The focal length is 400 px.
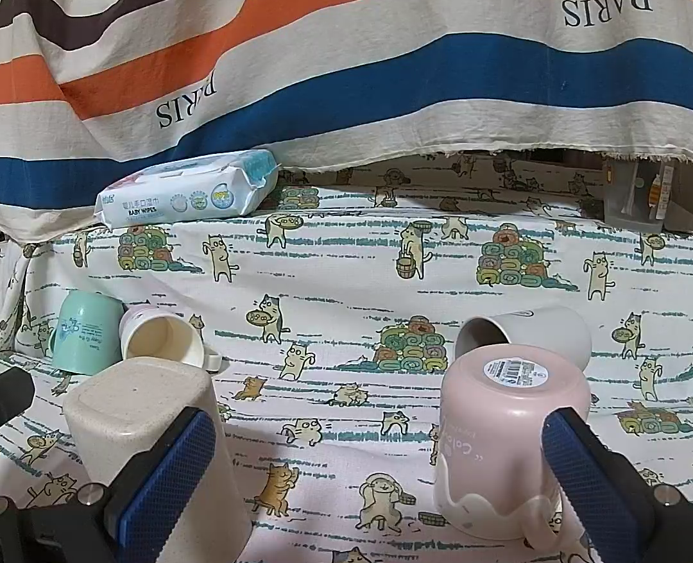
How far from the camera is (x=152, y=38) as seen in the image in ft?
1.25

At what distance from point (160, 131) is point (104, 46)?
0.494 feet

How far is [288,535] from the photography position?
18.8 cm

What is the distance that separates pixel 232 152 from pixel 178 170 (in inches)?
3.00

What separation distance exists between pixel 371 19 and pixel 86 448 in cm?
42.0

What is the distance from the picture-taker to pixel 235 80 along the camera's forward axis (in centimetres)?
41.6

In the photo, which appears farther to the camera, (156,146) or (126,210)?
(156,146)

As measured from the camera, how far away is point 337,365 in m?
0.40

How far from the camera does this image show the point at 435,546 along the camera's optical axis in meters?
0.17

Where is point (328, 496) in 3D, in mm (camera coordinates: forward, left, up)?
(219, 13, -133)

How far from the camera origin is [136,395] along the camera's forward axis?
0.491 feet

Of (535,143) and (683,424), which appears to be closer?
(683,424)

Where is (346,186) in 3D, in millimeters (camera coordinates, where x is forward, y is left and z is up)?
(485, 1, 119)

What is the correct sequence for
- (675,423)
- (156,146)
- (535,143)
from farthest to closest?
1. (156,146)
2. (535,143)
3. (675,423)

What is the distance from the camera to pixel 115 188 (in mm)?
391

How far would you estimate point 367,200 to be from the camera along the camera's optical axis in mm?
454

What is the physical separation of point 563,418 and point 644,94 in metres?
0.34

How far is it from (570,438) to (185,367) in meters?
0.16

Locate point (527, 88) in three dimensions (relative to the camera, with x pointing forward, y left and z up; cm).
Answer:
(30.6, -16.3, 18.2)

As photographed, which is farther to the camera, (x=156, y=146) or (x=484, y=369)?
(x=156, y=146)

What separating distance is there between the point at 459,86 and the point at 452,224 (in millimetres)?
130

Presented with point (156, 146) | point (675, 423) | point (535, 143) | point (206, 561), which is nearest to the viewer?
point (206, 561)

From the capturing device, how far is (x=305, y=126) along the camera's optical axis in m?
0.41
